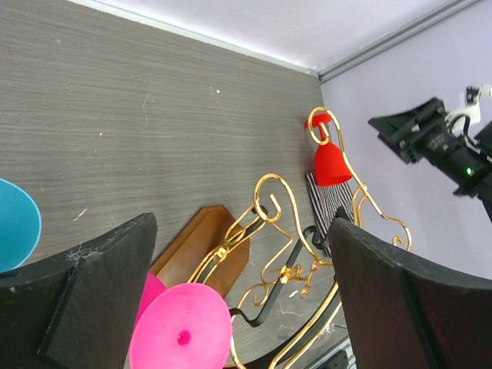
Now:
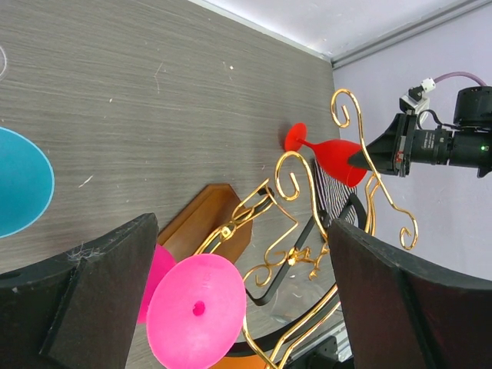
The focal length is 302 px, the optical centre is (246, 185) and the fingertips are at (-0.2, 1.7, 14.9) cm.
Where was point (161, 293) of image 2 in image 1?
[143, 325]
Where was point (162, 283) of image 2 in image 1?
[146, 313]
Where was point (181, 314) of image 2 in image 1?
[165, 344]
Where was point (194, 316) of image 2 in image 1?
[179, 345]
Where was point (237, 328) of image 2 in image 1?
[223, 355]
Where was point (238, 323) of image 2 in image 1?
[225, 349]
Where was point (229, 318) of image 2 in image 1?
[215, 345]
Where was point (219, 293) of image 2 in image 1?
[203, 321]
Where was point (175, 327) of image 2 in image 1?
[160, 358]
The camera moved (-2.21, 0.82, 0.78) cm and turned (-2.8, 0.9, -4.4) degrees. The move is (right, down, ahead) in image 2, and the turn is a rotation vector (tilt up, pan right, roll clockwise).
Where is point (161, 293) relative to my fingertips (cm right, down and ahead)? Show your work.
Same point in image 1: (143, 325)
Lens distortion: small
With the camera's turn undone = (143, 325) rotated by (2.8, -0.9, 4.4) degrees = (130, 300)
Parallax in x = 130 − 161 = -31 px
Pixels from centre = 130 − 246 = -116 px
Depth = (focal length × move right − pixels from centre × move ahead) ÷ parallax = (302 × (-2.21) − (-116) × 0.78) ÷ (-31) = (-667.42 − (-90.48)) ÷ (-31) = -576.94 ÷ (-31) = 18.6 cm
Right of the camera = (x − centre x) × depth ÷ focal length = (161 − 246) × 18.6 ÷ 302 = -5.2 cm
Down from the camera = (y − centre y) × depth ÷ focal length = (293 − 185) × 18.6 ÷ 302 = 6.7 cm
From the fingertips = (right, down, depth) − fingertips = (-5.2, 6.7, 18.6) − (-0.2, 1.7, 14.9) = (-5.0, 5.0, 3.7) cm
Between the fingers? no
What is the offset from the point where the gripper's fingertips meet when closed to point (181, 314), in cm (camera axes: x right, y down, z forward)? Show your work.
Same point in image 1: (165, 344)
Lens distortion: small
With the camera's turn undone = (165, 344) rotated by (2.8, -0.9, 4.4) degrees = (151, 320)
Parallax in x = 151 − 181 = -30 px
Pixels from centre = 151 − 246 = -95 px
Depth = (focal length × move right − pixels from centre × move ahead) ÷ parallax = (302 × (-2.21) − (-95) × 0.78) ÷ (-30) = (-667.42 − (-74.1)) ÷ (-30) = -593.32 ÷ (-30) = 19.8 cm
Right of the camera = (x − centre x) × depth ÷ focal length = (181 − 246) × 19.8 ÷ 302 = -4.3 cm
Down from the camera = (y − centre y) × depth ÷ focal length = (314 − 185) × 19.8 ÷ 302 = 8.5 cm
From the fingertips = (right, down, depth) − fingertips = (-4.3, 8.5, 19.8) − (-0.2, 1.7, 14.9) = (-4.1, 6.8, 4.9) cm
Between the fingers? no
